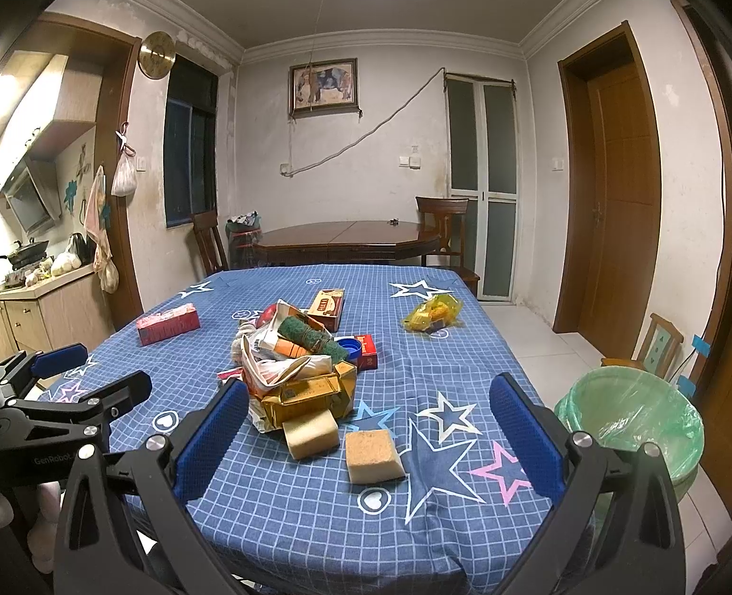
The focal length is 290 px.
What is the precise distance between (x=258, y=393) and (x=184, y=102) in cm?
239.1

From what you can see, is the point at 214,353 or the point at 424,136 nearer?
the point at 214,353

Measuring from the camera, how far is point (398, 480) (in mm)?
210

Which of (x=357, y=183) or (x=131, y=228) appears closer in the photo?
(x=131, y=228)

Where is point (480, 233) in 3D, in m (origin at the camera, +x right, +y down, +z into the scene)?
(1.001, -0.562, 2.373)

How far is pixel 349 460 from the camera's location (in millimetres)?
206

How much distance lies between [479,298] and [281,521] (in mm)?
2650

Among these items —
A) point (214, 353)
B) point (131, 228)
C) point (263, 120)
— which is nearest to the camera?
point (214, 353)

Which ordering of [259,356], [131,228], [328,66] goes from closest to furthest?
[259,356]
[131,228]
[328,66]

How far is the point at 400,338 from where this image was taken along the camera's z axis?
1.487ft

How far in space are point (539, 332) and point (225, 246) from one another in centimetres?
266.0

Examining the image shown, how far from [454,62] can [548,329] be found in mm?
2377

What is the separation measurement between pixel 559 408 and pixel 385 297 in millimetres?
421

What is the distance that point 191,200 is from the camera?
1.906 meters

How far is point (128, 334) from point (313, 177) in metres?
2.124

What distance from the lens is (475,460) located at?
22.6cm

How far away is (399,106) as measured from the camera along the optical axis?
2004mm

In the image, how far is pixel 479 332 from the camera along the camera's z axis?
462 millimetres

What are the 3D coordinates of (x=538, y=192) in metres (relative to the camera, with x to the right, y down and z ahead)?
(1.473, -0.904, 2.054)

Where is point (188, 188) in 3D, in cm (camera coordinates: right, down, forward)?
(-136.6, -83.6, 181.9)

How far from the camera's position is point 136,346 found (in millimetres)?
417

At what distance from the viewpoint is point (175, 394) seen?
30.7 centimetres

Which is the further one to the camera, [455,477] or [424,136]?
[424,136]
